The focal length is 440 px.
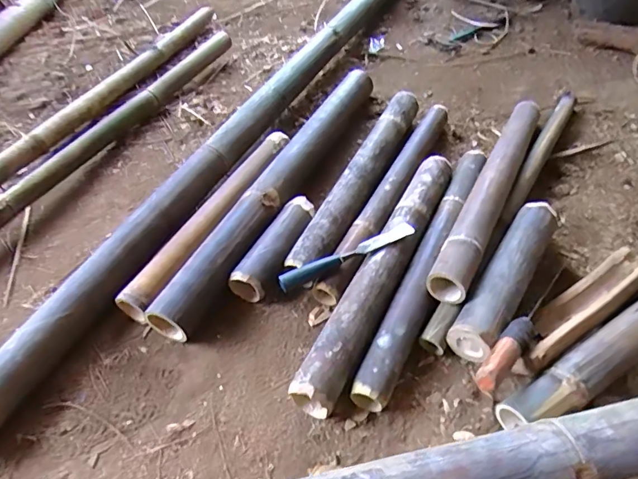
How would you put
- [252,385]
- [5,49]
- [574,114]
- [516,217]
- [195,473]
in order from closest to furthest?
1. [195,473]
2. [252,385]
3. [516,217]
4. [574,114]
5. [5,49]

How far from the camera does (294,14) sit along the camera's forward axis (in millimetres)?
1388

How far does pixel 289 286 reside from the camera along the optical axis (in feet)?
2.19

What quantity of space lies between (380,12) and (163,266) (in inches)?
43.64

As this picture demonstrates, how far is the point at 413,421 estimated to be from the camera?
0.58 m

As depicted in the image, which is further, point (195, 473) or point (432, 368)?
point (432, 368)

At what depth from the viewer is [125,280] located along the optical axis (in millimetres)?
684

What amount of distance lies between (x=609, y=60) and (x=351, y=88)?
706mm

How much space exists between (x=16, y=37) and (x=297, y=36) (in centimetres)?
79.5

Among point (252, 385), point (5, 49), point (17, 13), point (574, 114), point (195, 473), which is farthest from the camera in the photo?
point (17, 13)

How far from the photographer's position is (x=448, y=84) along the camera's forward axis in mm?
1124

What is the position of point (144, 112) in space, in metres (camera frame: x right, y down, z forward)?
(-0.404, -0.294, 1.015)

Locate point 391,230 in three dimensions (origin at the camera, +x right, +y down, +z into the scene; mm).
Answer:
(117, -14, 708)

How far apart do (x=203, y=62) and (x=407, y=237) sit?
0.78m

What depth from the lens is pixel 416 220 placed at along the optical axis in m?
0.75

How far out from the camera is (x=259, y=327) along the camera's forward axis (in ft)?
2.21

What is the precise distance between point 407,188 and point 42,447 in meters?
0.68

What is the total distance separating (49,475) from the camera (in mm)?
550

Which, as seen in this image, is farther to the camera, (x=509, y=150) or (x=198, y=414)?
(x=509, y=150)

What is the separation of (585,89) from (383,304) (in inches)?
32.63

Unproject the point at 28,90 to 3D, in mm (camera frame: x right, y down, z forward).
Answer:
(-720, -368, 1087)

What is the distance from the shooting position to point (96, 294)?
2.135ft
